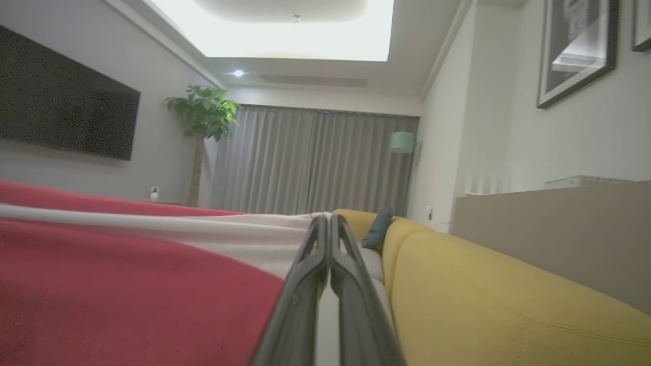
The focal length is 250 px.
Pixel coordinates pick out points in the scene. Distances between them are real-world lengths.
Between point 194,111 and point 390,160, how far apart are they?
2.649 meters

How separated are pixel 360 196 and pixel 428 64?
1.828m

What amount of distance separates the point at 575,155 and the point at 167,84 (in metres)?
3.632

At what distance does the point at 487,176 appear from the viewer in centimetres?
149.8

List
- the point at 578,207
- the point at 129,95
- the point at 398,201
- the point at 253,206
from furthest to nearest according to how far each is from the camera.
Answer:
the point at 253,206 > the point at 398,201 > the point at 129,95 > the point at 578,207

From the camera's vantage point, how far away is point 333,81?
3.428 metres

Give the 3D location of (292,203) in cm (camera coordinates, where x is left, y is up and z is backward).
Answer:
(51.3, 0.9, -382.5)

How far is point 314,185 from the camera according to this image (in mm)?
3776

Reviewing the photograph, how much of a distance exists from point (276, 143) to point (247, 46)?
1333mm

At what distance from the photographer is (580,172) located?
0.920 meters

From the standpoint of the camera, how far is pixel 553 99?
1.102m

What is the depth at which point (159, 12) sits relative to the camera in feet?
7.982

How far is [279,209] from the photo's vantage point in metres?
3.787

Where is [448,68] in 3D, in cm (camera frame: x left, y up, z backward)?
(-107.8, 119.4, -217.5)

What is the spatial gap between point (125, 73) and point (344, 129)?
260.4 cm

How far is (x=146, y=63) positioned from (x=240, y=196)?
6.646ft

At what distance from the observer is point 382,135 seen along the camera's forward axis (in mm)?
3613

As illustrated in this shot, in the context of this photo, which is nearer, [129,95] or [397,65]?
[129,95]

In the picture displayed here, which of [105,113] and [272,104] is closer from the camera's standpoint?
[105,113]

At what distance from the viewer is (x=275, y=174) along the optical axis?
3881 millimetres

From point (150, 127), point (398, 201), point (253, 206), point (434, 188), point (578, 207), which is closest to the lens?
point (578, 207)

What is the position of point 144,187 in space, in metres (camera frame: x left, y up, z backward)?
(2.038, 0.185, -2.776)

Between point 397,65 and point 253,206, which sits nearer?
point 397,65
